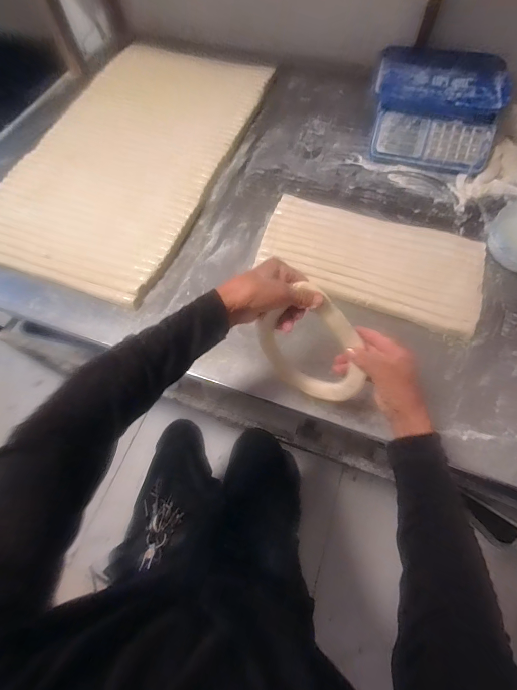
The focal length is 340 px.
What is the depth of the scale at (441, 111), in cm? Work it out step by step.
Opposite edges: (373, 89), (511, 89)
True size: about 34.6 cm
Size in the image = 511 - 373 = 138 px
Distance = focal length * true size / size in the image = 340 * 34.6 / 138 = 85.2 cm
